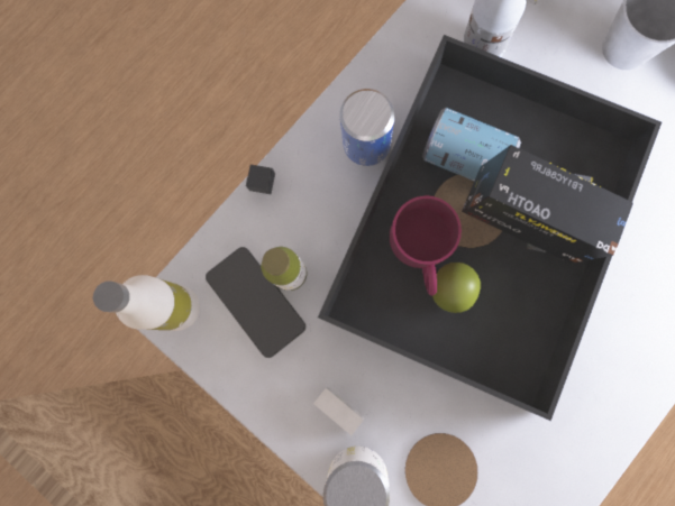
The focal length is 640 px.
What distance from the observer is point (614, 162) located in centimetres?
86.3

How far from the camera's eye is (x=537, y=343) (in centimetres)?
83.6

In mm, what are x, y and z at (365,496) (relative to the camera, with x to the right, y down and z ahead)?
(31, 267, 718)

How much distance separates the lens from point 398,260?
85.8 cm

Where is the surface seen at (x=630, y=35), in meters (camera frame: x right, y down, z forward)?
(0.369, -0.274, 0.786)

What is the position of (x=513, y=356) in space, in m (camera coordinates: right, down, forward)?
(0.229, 0.134, 0.835)

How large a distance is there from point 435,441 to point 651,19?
63.6 centimetres

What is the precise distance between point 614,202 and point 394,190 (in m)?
0.287

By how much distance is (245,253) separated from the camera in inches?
34.01

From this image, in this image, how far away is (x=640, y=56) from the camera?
82.3cm

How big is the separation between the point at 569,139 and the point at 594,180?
0.065 metres

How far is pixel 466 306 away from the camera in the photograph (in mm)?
799

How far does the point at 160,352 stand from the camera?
5.901ft

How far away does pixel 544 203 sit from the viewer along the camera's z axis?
0.694m

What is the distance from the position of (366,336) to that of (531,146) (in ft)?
1.153

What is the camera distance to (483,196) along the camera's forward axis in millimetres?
713
